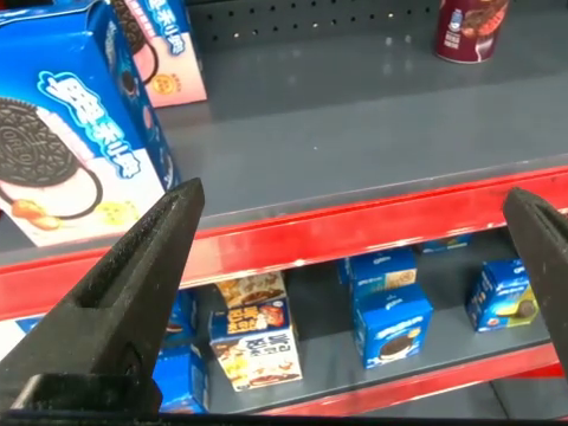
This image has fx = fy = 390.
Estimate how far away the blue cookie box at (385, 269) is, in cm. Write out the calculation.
Real span ≈ 9.4 cm
Edges: (351, 278), (414, 263)
Apparent span = √((414 - 351)² + (278 - 263)²) = 65 px
Depth = focal length × real span / apparent span = 390 × 9.4 / 65 = 56.4 cm
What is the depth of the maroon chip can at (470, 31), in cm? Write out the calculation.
Real span ≈ 6.0 cm
Edges: (437, 31), (498, 31)
Apparent span = 498 - 437 = 61 px
Depth = focal length × real span / apparent span = 390 × 6.0 / 61 = 38.4 cm
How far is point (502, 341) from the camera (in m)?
0.610
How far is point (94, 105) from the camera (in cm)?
20.6
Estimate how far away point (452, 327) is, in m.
0.627
